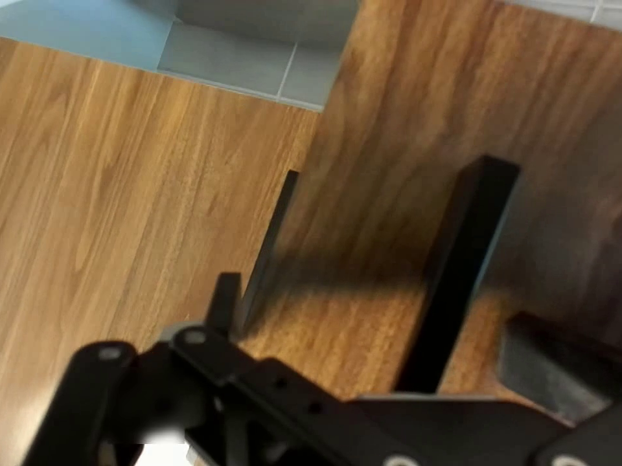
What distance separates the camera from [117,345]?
10.4 centimetres

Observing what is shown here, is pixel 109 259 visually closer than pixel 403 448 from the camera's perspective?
No

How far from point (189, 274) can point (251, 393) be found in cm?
31.6

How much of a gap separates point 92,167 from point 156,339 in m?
0.181

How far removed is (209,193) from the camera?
1.281 ft

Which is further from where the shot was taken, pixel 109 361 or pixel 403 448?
pixel 109 361

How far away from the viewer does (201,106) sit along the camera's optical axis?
15.93 inches

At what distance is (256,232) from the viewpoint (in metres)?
0.370

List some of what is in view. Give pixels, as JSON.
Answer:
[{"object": "straight black handle", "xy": [461, 272]}]

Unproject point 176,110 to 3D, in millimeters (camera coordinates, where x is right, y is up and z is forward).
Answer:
(-119, 109, 414)

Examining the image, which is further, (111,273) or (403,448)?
(111,273)

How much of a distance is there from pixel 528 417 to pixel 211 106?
36.1 cm

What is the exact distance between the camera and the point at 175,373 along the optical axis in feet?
0.349

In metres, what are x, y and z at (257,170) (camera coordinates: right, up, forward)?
(-0.043, 0.050, 0.376)

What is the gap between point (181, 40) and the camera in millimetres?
876

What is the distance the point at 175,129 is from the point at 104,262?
13.9cm

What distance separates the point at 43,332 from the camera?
445 millimetres

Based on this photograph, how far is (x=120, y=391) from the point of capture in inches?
3.64
